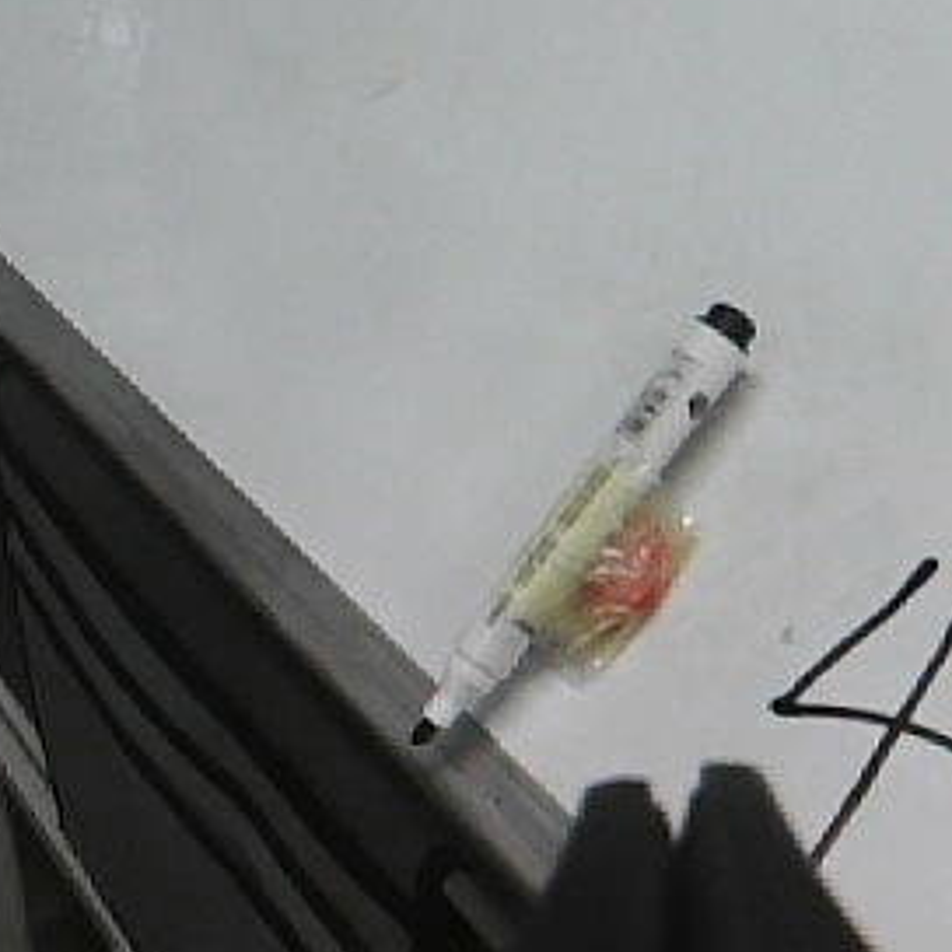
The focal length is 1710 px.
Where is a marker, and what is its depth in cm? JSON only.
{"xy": [708, 362], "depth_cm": 41.3}
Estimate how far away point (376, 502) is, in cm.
48.5
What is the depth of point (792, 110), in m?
0.47
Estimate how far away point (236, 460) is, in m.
0.53
